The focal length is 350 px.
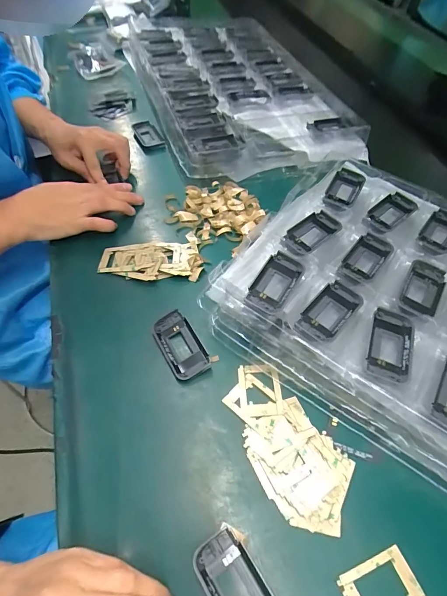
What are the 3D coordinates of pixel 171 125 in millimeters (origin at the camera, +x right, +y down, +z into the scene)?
(-81, -270, 544)

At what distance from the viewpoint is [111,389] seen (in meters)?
0.340

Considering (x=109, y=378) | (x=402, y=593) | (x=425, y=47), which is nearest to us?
(x=402, y=593)

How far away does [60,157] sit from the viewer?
0.507 m

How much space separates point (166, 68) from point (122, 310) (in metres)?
0.488

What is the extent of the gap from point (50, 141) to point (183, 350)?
0.375 metres

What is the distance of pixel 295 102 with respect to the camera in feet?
1.968

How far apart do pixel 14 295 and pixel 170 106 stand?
0.383 metres

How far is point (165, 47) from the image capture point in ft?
2.196

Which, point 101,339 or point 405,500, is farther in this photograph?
point 101,339

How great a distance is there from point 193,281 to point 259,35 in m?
0.655

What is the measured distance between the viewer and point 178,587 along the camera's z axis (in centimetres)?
25.6

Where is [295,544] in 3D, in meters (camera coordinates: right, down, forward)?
(0.055, 0.191, 0.269)

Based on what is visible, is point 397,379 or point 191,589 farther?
point 397,379

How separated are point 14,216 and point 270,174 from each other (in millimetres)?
350

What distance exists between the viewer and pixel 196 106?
568 mm

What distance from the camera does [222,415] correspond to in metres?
0.323

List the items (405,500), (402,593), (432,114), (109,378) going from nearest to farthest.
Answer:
(402,593)
(405,500)
(109,378)
(432,114)

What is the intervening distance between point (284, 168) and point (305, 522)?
455mm

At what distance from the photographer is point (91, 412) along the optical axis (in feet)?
1.064

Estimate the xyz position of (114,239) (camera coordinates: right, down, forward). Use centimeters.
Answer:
(-13.9, -7.5, 44.2)

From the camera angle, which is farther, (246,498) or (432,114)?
(432,114)

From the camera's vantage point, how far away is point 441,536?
0.906ft
